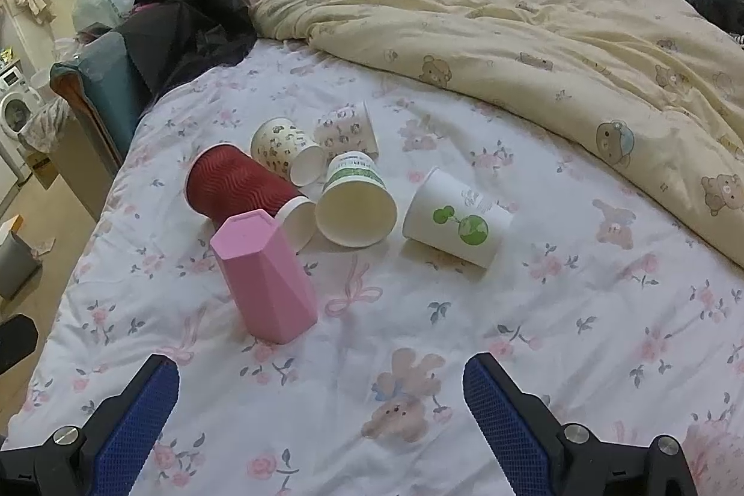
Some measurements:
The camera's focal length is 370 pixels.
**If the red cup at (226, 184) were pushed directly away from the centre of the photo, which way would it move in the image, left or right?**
left

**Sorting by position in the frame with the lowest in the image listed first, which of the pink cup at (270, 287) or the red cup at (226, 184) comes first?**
the pink cup

